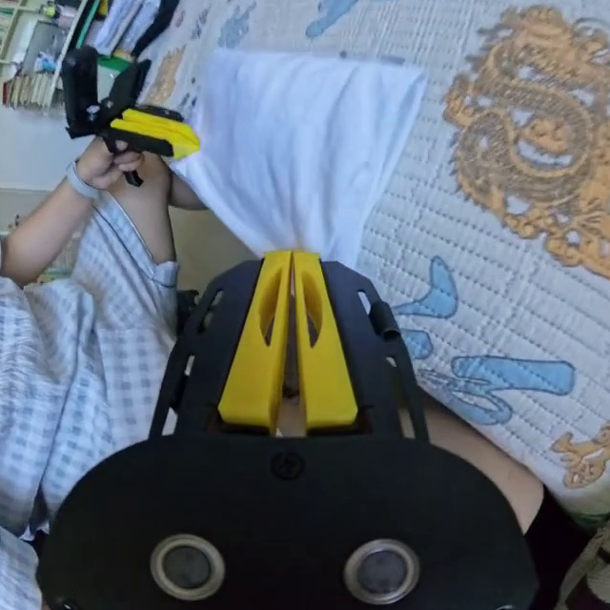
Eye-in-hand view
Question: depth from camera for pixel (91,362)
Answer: ~9.7 in

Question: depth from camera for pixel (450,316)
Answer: ~5.8 in

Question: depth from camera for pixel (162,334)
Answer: ~13.3 in

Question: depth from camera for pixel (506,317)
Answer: ~4.9 in

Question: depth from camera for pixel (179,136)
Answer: ~9.4 in

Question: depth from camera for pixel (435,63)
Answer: ~4.6 in

